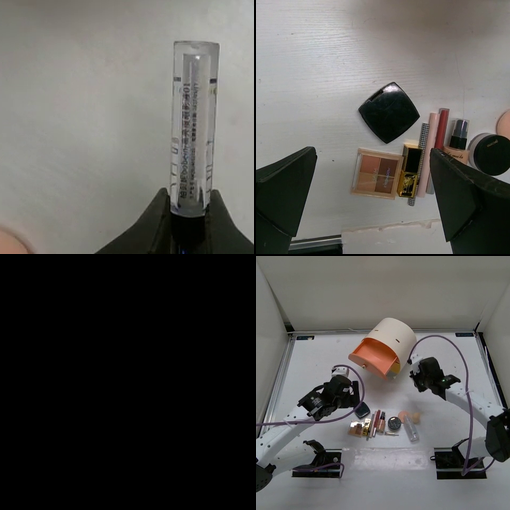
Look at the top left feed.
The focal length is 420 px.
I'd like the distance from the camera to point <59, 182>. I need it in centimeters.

25.3 centimeters

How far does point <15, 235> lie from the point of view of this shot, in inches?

10.1 inches

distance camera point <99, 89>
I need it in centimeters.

24.8 centimeters

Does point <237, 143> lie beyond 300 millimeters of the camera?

no

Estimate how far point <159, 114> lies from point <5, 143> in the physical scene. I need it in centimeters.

8.8 centimeters

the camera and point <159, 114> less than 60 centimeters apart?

yes

